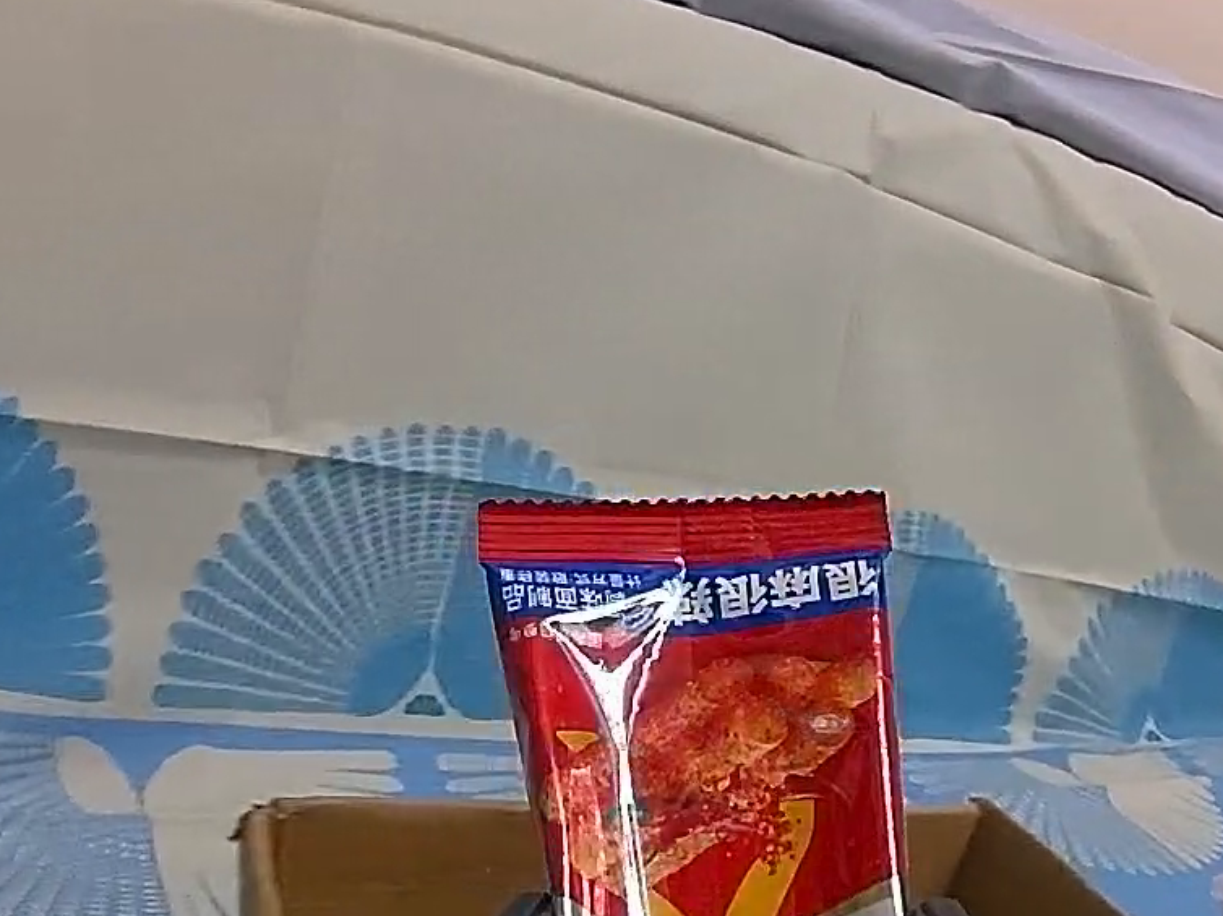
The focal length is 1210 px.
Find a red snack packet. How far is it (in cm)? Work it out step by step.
Location: (699, 673)
Edges: (556, 891), (902, 862)
Apparent size = √((902 - 556)² + (891 - 862)²) = 347 px
Physical size ≈ 4.4 cm
Distance from the camera = focal length · physical size / apparent size = 1210 · 4.4 / 347 = 15.3 cm
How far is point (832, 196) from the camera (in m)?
0.69
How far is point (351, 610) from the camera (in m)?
0.58
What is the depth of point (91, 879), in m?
0.45
